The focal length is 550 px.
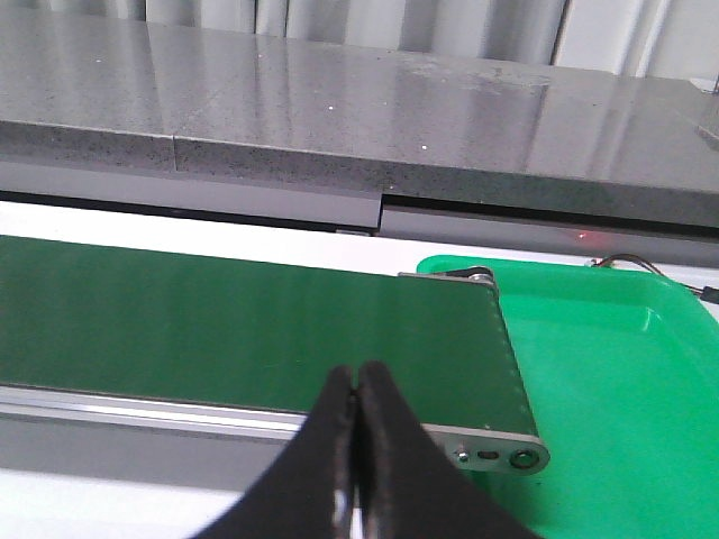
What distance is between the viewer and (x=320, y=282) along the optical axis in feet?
1.373

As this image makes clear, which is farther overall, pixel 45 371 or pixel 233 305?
pixel 233 305

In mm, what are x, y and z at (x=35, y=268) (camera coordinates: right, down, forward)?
(-229, 9, 399)

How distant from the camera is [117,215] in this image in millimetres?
622

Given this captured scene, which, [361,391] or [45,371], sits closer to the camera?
[361,391]

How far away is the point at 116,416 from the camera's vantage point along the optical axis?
1.010 ft

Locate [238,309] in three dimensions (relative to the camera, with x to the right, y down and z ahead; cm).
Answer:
(-8.1, 3.6, 38.2)

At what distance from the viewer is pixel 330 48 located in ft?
3.467

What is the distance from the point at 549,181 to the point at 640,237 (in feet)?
0.436

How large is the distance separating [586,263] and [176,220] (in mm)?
460

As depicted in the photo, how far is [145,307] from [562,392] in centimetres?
31.9

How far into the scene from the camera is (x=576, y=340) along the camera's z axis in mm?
500

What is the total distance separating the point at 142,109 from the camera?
2.102 ft

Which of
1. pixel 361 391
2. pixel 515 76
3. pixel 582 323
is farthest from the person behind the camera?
pixel 515 76

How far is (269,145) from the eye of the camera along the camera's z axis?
58.5 cm

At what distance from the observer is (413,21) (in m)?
1.103

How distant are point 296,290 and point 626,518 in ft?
0.848
